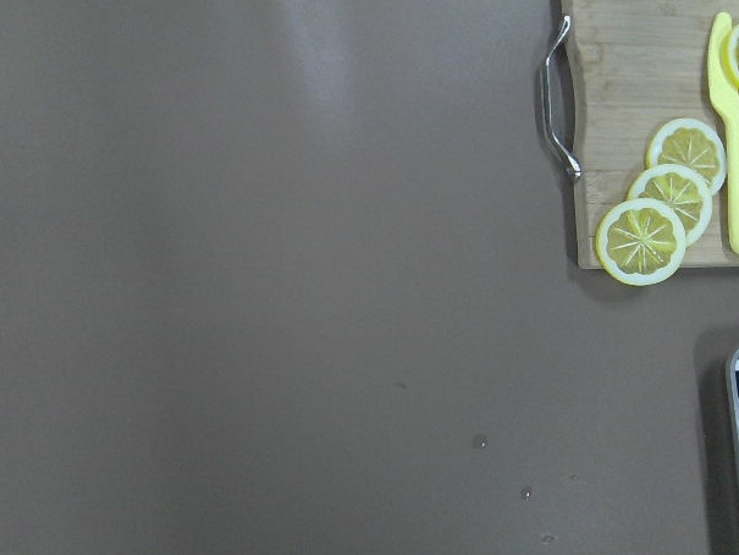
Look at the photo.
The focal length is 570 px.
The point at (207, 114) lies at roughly 37 cm from the camera.
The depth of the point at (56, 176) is 36 cm.
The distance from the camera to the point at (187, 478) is 35 cm.
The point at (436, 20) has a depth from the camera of 40 cm.
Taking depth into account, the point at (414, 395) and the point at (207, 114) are 23 cm apart.
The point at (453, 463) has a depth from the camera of 37 cm.
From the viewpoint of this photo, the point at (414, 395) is 37 cm away.
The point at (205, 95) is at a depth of 37 cm.
